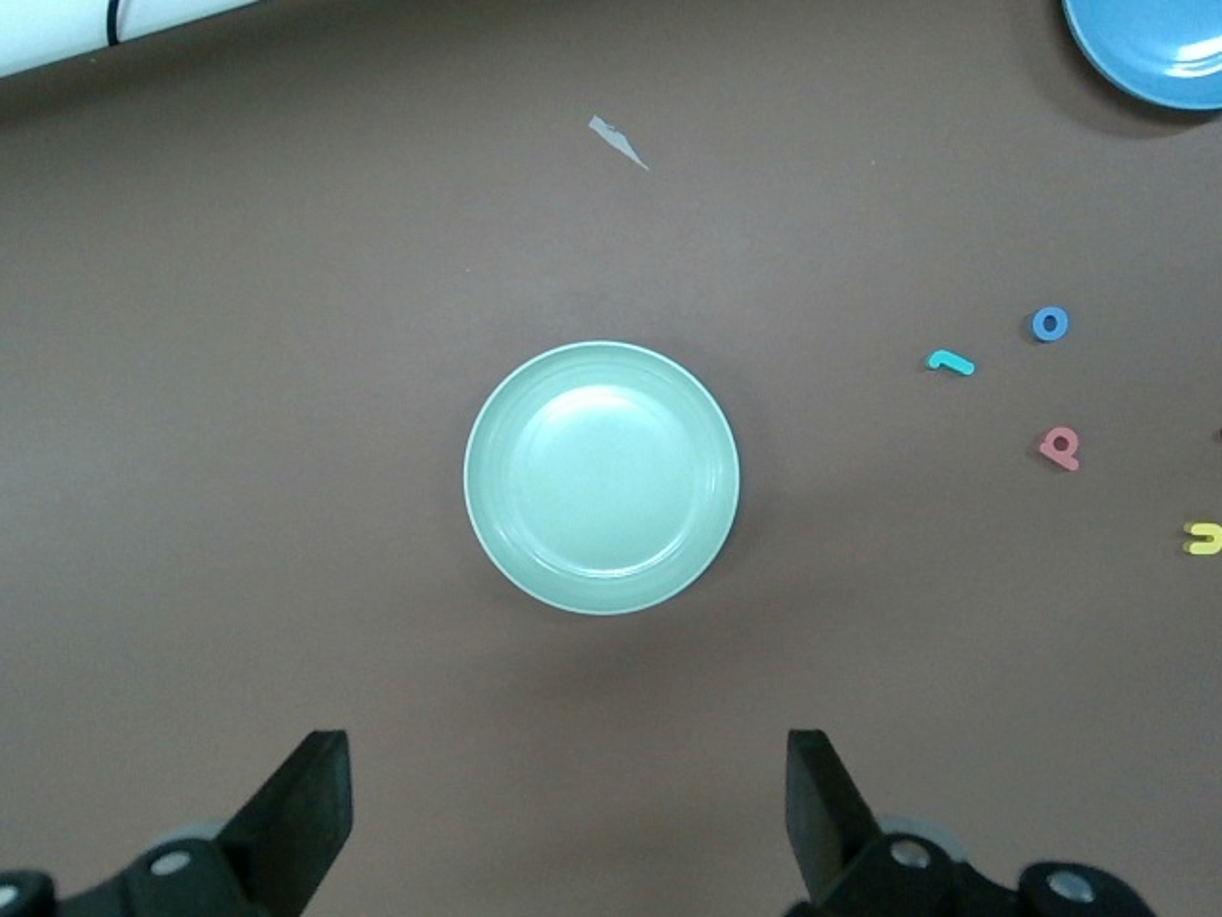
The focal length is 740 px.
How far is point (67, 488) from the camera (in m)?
0.57
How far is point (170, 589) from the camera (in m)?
0.57
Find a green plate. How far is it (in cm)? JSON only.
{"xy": [602, 478], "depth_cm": 54.7}
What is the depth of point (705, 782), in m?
0.57
